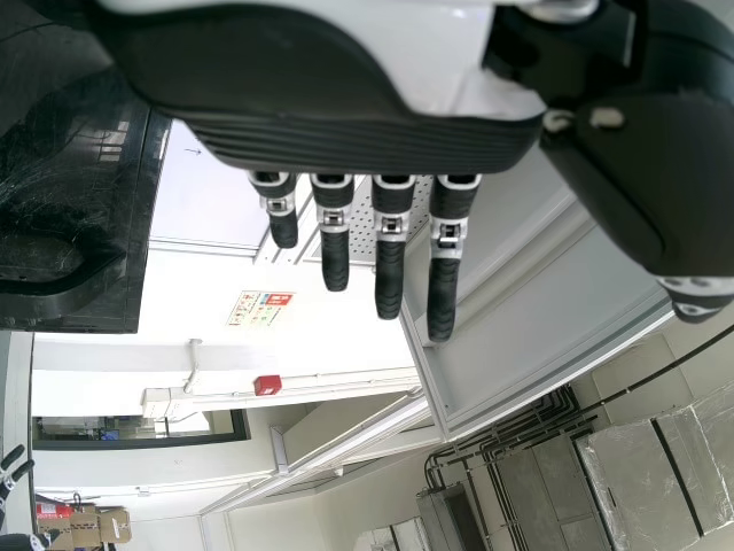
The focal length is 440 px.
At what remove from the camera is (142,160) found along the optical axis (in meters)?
0.197

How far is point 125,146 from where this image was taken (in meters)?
0.190
